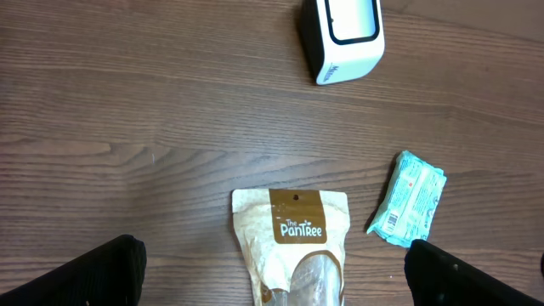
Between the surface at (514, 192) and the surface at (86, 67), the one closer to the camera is the surface at (86, 67).
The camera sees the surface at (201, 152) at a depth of 34 cm.
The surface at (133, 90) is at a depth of 33 cm.
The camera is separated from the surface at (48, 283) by 6 cm.
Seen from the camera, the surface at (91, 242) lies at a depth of 29 cm.
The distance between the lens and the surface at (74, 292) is 7 cm.
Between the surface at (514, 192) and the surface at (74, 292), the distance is 58 cm.
